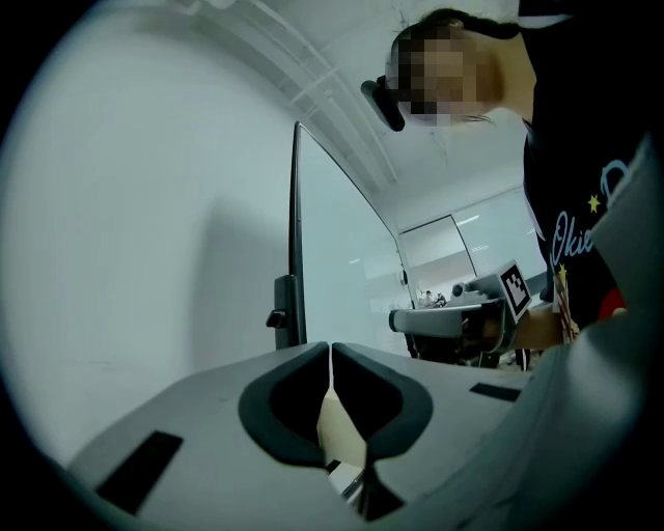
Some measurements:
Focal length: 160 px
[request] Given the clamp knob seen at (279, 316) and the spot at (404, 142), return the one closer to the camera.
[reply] the clamp knob seen at (279, 316)
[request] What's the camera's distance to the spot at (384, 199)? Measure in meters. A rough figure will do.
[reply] 2.51 meters
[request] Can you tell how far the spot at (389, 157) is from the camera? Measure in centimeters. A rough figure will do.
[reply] 205 centimeters
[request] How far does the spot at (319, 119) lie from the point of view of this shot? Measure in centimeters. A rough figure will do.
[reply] 144 centimeters
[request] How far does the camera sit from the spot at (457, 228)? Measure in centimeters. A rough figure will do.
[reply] 185 centimeters
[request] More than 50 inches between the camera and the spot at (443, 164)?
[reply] yes
